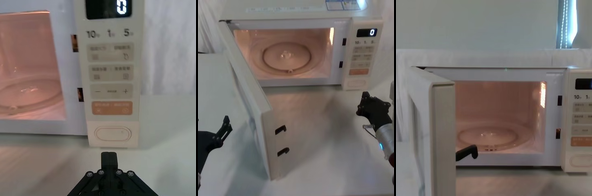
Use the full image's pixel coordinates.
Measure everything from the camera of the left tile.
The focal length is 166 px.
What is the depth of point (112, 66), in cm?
22.3
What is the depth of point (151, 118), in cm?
38.6
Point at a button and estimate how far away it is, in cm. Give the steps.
Location: (112, 134)
Endpoints: (94, 133), (131, 133)
Apparent size = 131 − 94 = 37 px
Actual size ≈ 6.0 cm
Distance from the camera = focal length × actual size ÷ apparent size = 166 × 6.0 ÷ 37 = 26.9 cm
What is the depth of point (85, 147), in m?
0.303
